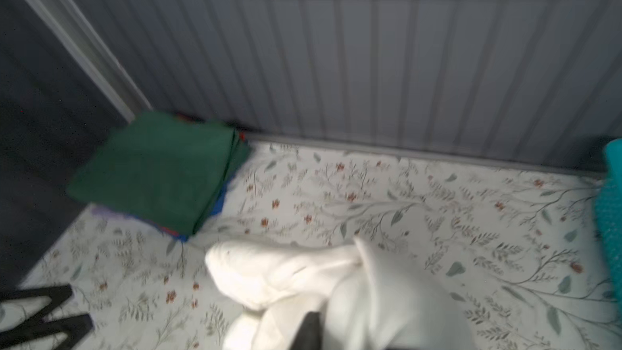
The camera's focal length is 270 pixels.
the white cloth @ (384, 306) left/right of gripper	Right.
